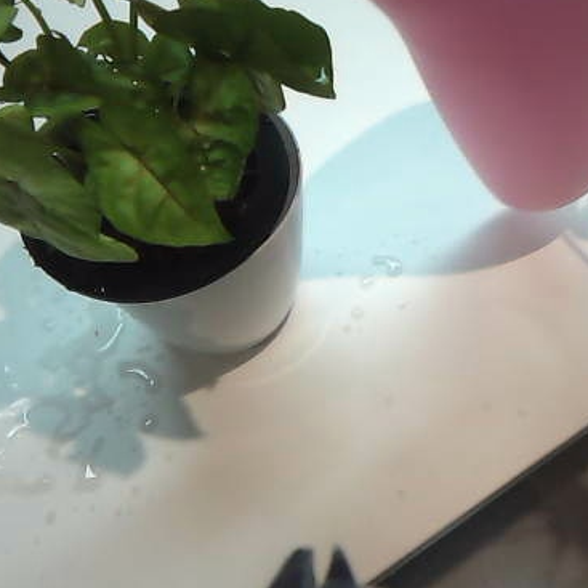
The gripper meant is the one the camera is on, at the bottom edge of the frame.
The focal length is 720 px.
For the fingers to point right at the watering can at (531, 8), the wrist-cam view says move up.
From the lens, the watering can at (531, 8) is about two hundred eighty-three millimetres away.
Compared with the fingertips, the watering can at (531, 8) sits off to the side by sixty-two millimetres to the right.
